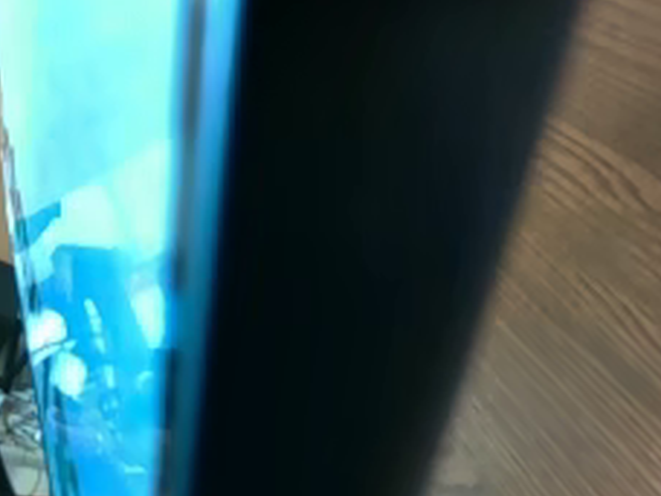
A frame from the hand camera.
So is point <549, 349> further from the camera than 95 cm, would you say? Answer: No.
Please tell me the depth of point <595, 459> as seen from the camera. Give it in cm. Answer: About 42.9 cm.
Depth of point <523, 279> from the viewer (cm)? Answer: About 49.9 cm.
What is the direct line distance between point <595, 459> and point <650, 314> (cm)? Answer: About 6.6 cm.
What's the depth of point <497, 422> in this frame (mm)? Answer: About 480 mm.
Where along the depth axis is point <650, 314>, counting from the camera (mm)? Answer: About 435 mm.
